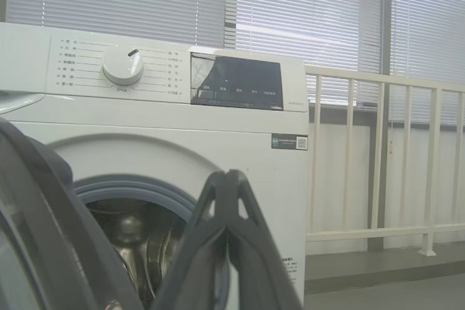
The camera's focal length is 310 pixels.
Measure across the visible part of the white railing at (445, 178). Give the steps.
Real size ~ 72.9 cm
Endpoints: (439, 233), (456, 84)
Size in pixels = sqrt((456 - 439)**2 + (233 - 84)**2) = 150 px
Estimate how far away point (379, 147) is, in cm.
148.1
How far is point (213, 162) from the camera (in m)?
0.454
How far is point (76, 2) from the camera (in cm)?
119.9
